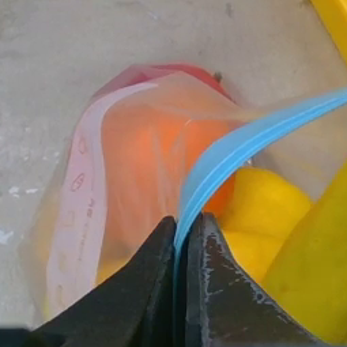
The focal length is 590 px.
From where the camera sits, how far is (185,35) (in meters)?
0.40

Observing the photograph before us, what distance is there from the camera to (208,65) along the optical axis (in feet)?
1.29

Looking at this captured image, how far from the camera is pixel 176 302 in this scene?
0.09 meters

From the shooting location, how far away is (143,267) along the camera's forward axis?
0.344ft

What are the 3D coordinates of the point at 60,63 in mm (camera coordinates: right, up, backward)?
(-74, 74, -390)

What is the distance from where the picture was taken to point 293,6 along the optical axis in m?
0.40

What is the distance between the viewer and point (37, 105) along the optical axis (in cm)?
38.4

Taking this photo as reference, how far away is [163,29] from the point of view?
39.7 cm

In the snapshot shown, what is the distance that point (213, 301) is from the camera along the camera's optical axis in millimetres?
90

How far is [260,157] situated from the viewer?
380 mm

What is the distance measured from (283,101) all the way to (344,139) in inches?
1.90

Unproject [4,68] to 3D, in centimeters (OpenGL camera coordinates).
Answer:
(-11.0, 6.9, -38.8)

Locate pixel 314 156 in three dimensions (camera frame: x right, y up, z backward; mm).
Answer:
(94, 12, -380)
